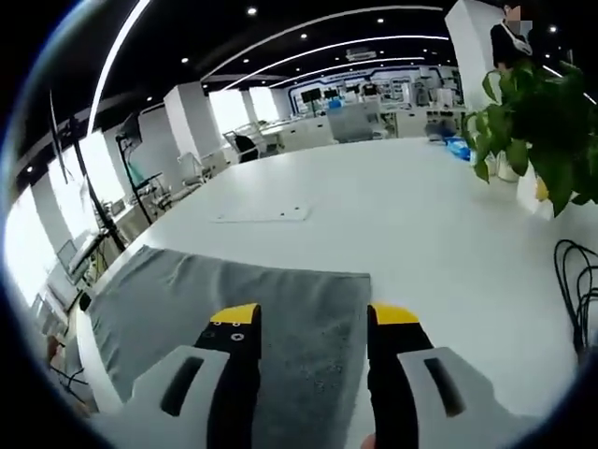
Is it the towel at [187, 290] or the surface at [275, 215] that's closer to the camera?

The towel at [187, 290]

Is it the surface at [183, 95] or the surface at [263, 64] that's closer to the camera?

The surface at [183, 95]

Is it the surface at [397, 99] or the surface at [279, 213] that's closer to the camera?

The surface at [279, 213]

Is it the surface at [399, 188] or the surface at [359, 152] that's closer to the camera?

The surface at [399, 188]

